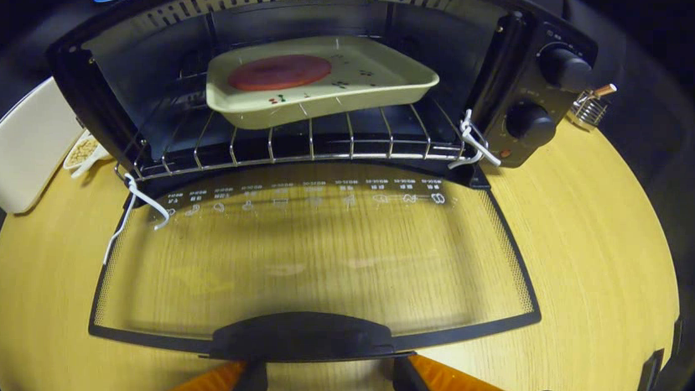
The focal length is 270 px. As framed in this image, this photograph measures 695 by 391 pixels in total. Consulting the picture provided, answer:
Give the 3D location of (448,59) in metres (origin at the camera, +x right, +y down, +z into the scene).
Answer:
(0.078, -0.125, 0.177)

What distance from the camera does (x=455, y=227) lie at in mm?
189

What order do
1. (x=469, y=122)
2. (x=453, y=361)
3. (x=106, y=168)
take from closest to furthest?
(x=453, y=361) → (x=469, y=122) → (x=106, y=168)

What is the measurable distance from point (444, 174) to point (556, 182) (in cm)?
15.0

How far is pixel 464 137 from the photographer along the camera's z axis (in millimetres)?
163

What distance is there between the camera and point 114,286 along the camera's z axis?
0.139 meters

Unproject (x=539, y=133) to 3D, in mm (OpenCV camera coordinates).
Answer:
(137, -60, 158)

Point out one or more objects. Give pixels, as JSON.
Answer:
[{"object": "dark curved door handle", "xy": [300, 336]}]

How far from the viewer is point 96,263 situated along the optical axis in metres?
0.151

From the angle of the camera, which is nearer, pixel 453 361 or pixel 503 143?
pixel 453 361

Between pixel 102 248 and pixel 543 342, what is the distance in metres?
0.360

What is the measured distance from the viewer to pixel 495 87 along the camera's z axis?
0.473 ft

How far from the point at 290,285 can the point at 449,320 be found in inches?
4.00

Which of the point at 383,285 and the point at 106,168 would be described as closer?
the point at 383,285

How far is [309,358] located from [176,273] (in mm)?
115

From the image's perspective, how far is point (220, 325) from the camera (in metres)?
0.132

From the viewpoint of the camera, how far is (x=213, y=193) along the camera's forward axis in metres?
0.196

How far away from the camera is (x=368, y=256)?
0.169 meters
